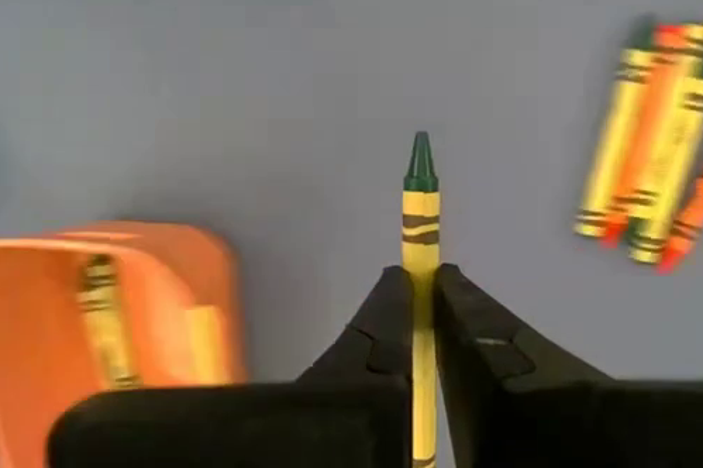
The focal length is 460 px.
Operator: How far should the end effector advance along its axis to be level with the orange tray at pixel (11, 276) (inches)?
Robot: 3.3 in.
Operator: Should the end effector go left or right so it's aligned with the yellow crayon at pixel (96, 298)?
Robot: Left.
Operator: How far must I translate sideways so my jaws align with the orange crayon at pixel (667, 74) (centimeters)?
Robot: 10.2 cm right.
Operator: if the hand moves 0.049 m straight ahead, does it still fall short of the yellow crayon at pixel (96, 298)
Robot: Yes.
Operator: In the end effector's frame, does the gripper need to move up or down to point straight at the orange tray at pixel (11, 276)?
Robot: Down.
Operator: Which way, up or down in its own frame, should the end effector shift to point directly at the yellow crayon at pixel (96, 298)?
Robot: Down.
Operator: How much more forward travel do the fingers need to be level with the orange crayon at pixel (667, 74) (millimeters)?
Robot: 91 mm.
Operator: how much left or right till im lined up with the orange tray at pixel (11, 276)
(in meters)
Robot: 0.175 m left.
